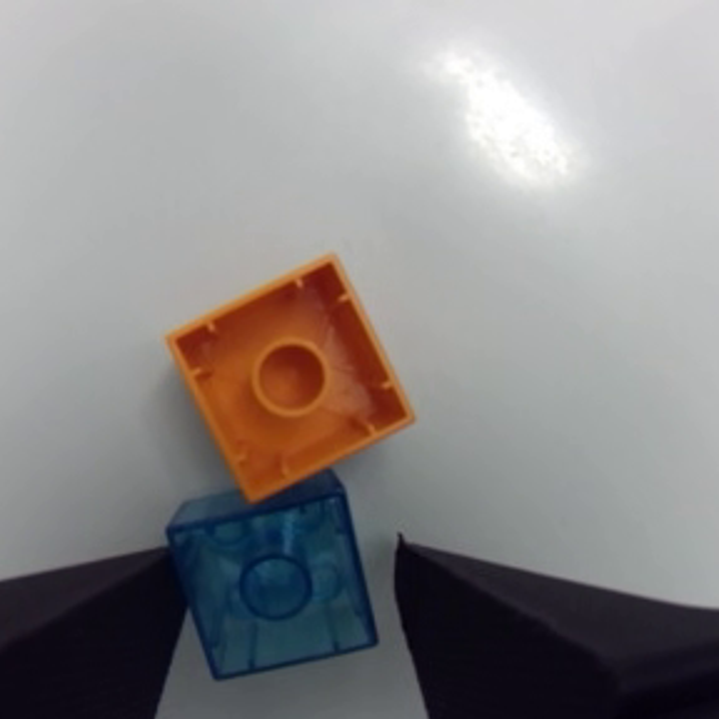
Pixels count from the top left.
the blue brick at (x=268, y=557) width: 32 mm.
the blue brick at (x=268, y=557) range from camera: 96 mm.
